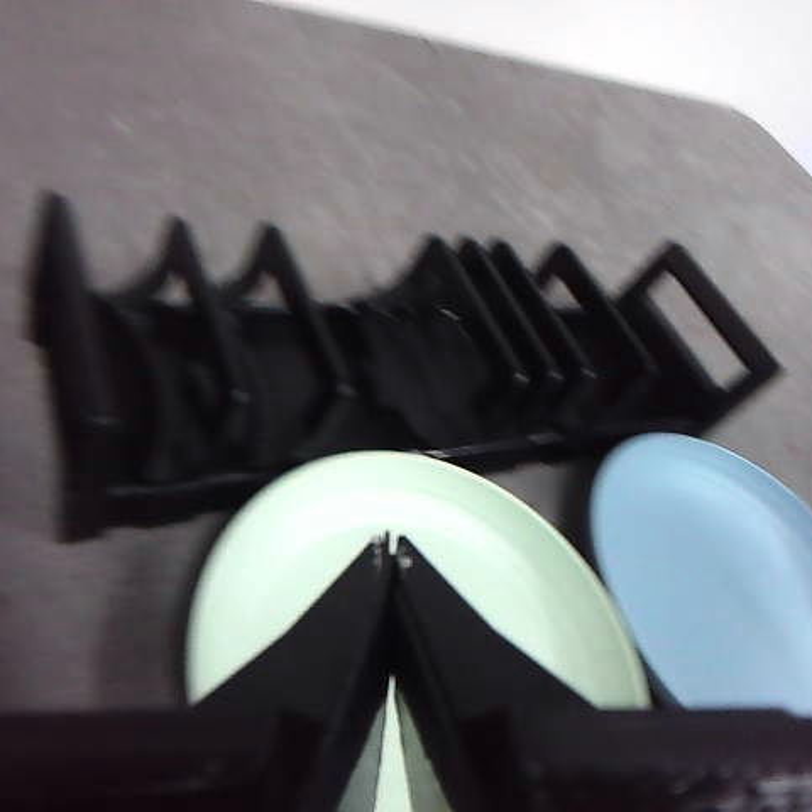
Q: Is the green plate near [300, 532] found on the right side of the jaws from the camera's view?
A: No
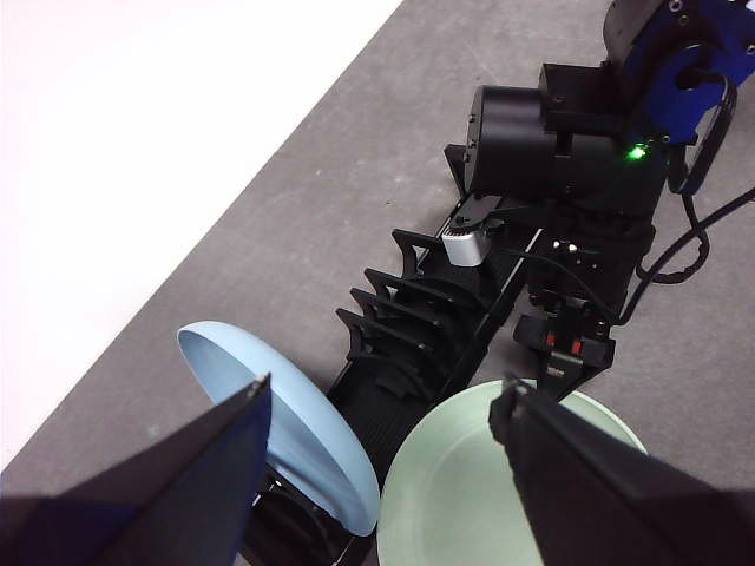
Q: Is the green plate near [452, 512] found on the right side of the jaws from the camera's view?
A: Yes
